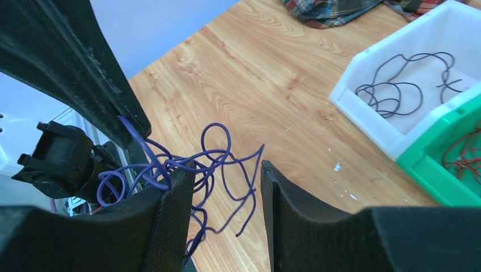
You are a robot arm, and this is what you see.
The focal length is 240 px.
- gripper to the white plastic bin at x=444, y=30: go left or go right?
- right
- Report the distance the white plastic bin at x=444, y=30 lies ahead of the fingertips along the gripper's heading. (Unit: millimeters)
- 229 millimeters
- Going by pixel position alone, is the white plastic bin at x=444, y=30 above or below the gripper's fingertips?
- above
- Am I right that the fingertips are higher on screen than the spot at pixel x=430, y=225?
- yes
